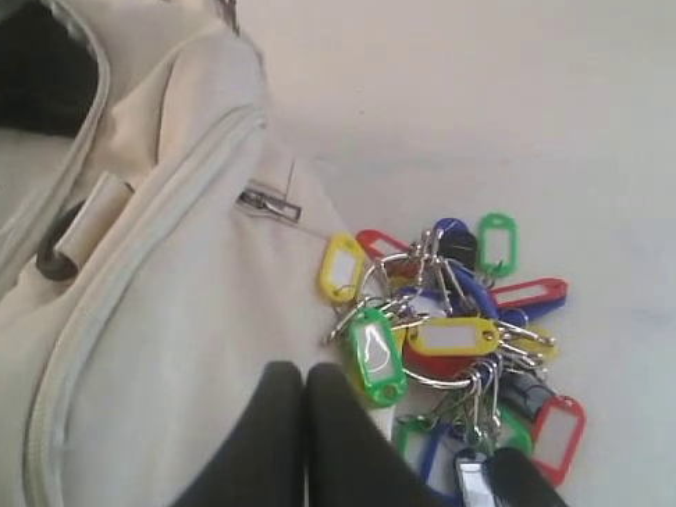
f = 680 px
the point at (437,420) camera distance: 37.0 cm
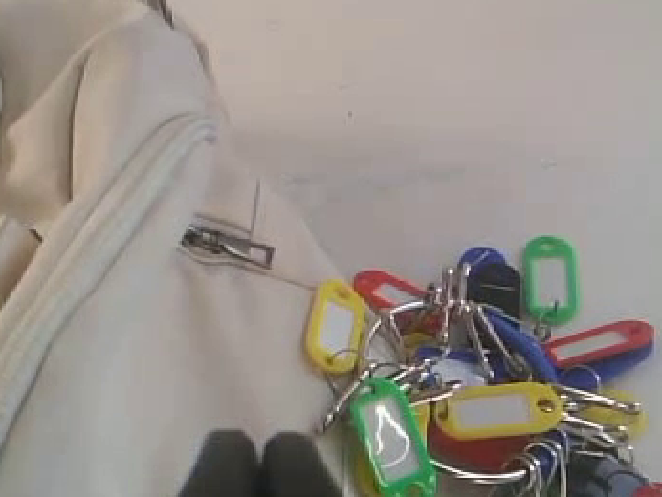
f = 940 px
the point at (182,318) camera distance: 35.5 cm
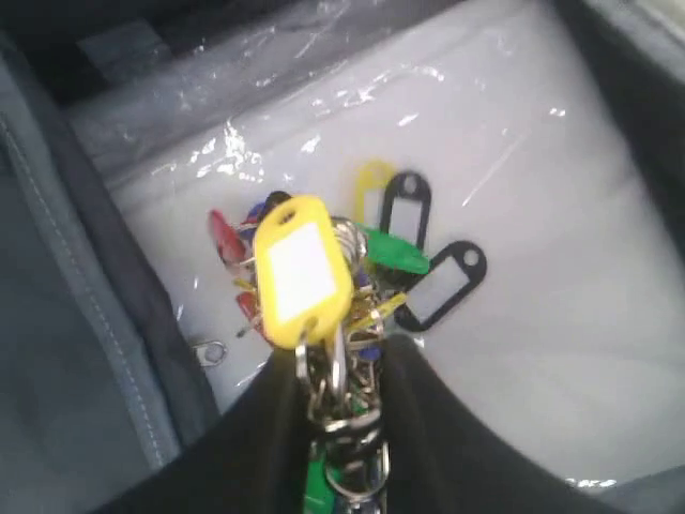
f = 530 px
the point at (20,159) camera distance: 17.1 cm
